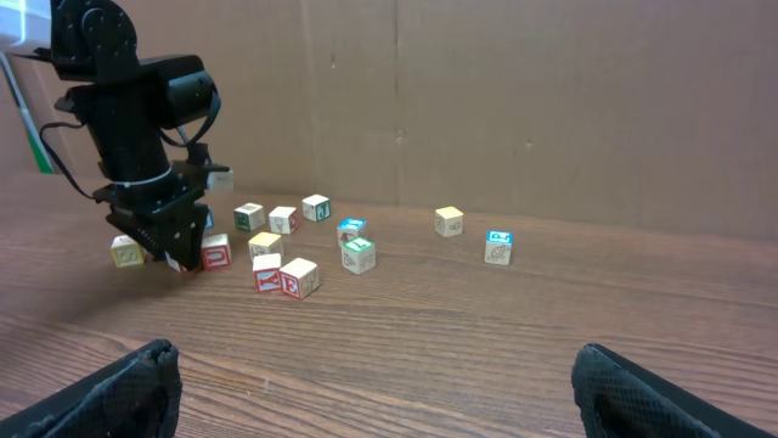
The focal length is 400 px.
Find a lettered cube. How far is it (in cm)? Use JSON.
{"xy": [300, 271], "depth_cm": 42.1}
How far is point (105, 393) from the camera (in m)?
0.070
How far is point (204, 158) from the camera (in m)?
0.469
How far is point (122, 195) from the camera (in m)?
0.393
